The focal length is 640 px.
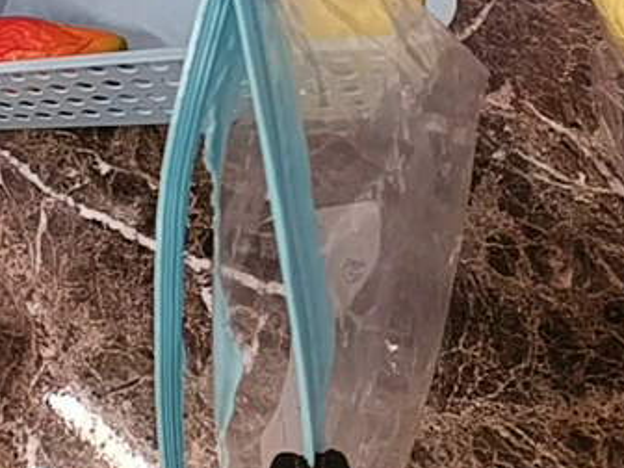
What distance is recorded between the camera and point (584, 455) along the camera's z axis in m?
0.239

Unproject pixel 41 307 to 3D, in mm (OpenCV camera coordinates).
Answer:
(-137, 40, 305)

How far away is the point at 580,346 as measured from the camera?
25.1 centimetres

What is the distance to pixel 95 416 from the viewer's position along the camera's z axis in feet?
0.933

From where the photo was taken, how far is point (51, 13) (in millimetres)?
356

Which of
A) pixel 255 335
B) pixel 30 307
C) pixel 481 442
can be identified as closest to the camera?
pixel 481 442

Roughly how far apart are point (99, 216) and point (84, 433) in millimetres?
109

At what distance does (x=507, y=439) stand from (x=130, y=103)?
223mm

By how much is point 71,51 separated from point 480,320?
9.08 inches

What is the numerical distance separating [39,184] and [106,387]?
11.7cm

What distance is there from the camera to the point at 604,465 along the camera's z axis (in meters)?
0.236

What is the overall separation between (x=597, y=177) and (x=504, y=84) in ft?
0.206

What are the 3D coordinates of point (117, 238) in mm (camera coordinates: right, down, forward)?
(-96, 3, 307)

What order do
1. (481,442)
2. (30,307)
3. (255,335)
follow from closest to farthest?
(481,442) → (255,335) → (30,307)

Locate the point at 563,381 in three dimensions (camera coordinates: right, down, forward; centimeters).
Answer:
(10.5, 6.4, 24.9)

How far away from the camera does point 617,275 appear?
0.255 metres

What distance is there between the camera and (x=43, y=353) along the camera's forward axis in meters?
0.298

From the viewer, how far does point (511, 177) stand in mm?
276

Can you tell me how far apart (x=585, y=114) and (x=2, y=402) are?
32.1cm

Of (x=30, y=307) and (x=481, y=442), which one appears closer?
(x=481, y=442)

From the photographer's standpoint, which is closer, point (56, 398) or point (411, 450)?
point (411, 450)

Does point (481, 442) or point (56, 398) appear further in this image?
point (56, 398)

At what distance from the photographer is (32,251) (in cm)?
31.4
